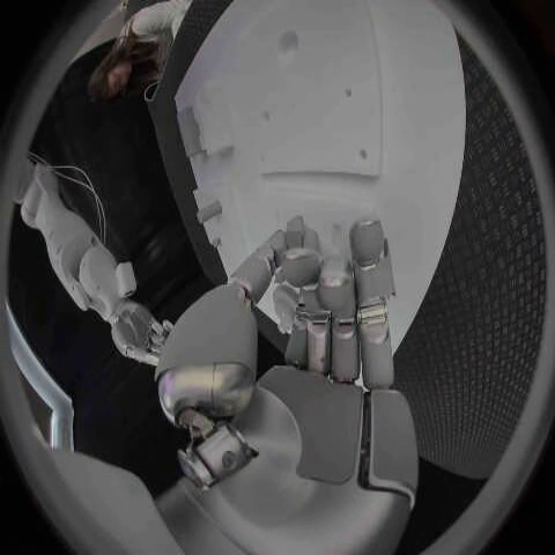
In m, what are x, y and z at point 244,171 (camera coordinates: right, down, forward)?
(-0.041, -0.098, 0.165)

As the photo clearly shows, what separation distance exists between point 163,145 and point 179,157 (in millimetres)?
164

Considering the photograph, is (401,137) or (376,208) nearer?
(401,137)

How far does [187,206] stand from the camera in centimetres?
41.8

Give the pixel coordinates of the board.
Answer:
[347,94]

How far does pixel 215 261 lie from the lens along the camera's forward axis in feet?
1.506

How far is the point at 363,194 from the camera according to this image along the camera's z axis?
94 mm

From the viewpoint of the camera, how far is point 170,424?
537 mm

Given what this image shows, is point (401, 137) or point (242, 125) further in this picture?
point (242, 125)

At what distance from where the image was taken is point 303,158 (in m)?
0.104

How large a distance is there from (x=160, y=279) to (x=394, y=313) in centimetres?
144.1

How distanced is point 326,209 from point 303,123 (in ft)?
0.178

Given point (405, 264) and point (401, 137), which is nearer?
point (401, 137)

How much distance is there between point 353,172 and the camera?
0.283ft

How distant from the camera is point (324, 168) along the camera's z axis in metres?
0.097

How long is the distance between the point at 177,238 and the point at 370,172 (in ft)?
4.123

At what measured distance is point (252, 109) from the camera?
0.112 metres

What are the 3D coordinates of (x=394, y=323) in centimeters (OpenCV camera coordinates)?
(10.6, 3.4, 12.0)
